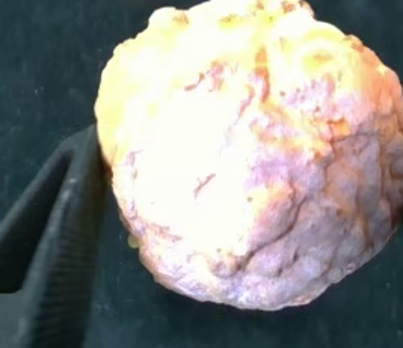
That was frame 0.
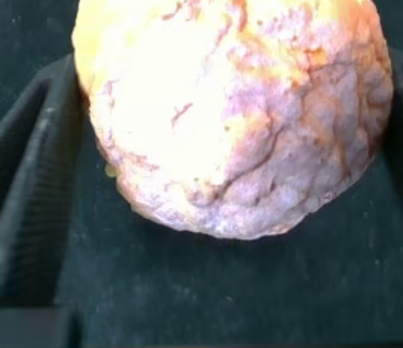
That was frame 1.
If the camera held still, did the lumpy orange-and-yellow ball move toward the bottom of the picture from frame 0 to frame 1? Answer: no
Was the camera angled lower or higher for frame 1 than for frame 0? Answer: lower
